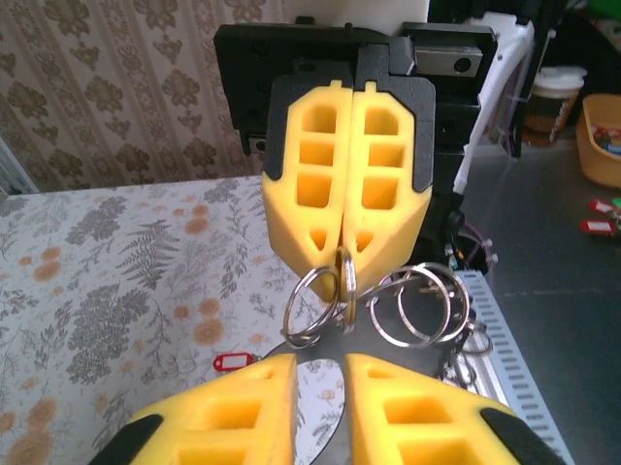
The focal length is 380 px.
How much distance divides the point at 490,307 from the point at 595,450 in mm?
180

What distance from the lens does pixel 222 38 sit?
5.11 inches

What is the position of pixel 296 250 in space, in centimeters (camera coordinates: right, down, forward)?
(-0.5, 0.5, 10.8)

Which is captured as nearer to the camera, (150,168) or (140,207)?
(140,207)

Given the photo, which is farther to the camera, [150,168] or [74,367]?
[150,168]

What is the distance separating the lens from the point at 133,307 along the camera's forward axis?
535mm

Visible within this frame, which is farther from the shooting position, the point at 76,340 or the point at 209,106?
the point at 209,106

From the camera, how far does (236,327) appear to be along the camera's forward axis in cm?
50.3

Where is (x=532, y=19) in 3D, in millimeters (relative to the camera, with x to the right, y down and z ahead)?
(231, -226, 395)

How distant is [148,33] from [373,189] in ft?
2.17

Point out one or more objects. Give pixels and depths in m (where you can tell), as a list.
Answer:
- keyring (415, 308)
- desk (116, 271): 0.586 m
- red key (238, 363)

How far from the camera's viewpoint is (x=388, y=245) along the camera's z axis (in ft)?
0.34

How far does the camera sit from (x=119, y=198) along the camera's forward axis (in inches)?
28.44

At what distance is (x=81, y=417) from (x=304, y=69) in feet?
1.57

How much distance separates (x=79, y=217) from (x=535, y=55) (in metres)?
0.86

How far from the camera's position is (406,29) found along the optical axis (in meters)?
0.14

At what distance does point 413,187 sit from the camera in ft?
0.35

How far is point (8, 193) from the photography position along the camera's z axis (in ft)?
2.56
